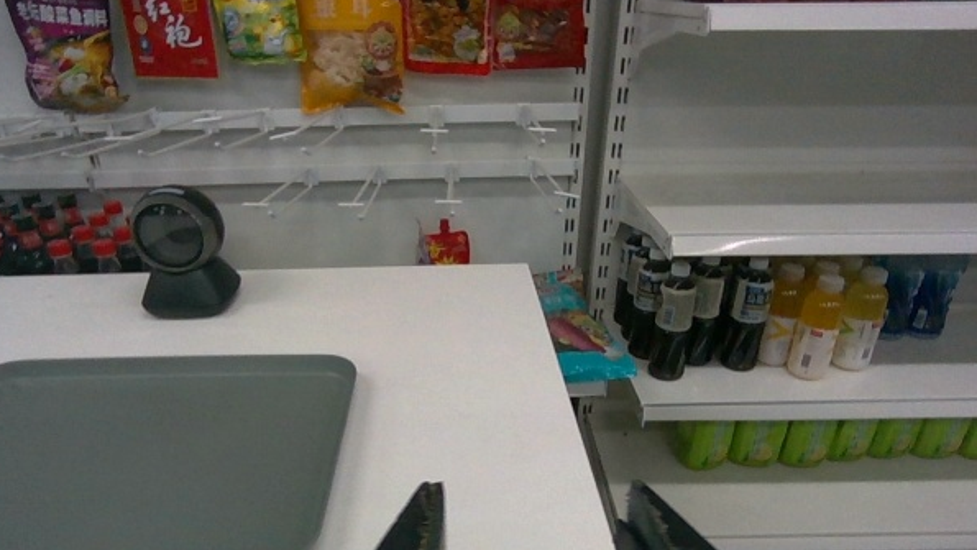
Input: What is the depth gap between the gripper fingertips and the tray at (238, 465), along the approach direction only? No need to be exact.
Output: It's 0.30 metres.
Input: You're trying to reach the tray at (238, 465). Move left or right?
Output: Left.
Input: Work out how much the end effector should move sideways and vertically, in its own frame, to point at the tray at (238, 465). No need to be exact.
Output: It's 0.18 metres left and 0.25 metres down in the gripper's frame.
